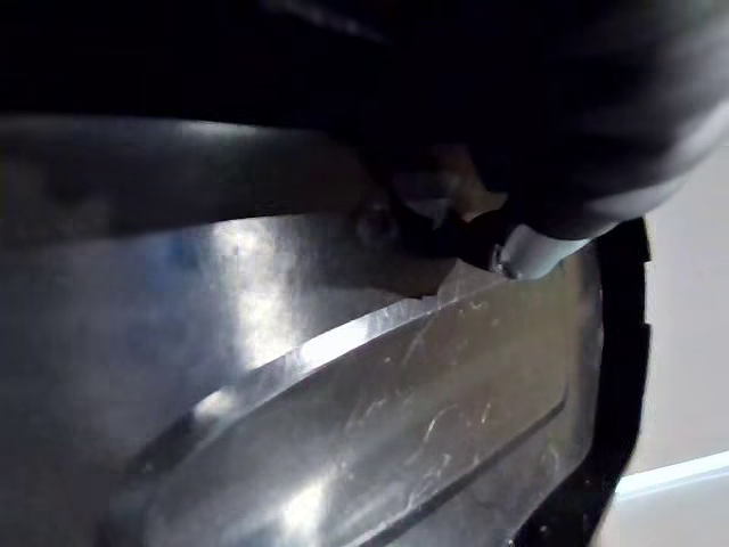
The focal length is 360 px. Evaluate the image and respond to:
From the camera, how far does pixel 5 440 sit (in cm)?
4.7

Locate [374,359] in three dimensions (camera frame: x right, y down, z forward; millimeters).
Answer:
(0, 18, 97)

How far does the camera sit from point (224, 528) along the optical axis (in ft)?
0.243

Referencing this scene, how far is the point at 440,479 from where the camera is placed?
0.373 ft

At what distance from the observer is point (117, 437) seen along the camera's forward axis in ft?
0.209

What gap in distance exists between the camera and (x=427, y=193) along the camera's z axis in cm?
10.1

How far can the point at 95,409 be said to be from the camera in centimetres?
6.2

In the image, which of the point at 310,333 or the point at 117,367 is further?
the point at 310,333

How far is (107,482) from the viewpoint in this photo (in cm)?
6.3

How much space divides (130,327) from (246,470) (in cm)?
3.7

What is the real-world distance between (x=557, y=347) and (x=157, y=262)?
16.9 cm

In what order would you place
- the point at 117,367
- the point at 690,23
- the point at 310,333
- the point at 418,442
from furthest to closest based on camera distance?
1. the point at 418,442
2. the point at 310,333
3. the point at 117,367
4. the point at 690,23

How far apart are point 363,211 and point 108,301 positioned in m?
0.059

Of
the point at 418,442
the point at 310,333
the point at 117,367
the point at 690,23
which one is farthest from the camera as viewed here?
the point at 418,442

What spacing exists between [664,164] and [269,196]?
68 millimetres

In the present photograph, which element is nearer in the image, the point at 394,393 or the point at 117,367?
the point at 117,367

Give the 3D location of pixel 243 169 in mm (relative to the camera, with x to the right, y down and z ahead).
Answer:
(-26, -26, 73)

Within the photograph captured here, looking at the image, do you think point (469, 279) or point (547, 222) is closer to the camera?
point (547, 222)

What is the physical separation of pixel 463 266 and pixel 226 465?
9.0cm

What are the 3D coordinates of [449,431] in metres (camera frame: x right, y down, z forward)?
(0.026, 0.046, 0.119)

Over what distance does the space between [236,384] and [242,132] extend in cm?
5.1

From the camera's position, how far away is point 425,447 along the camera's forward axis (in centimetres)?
11.1

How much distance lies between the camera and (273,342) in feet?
0.256
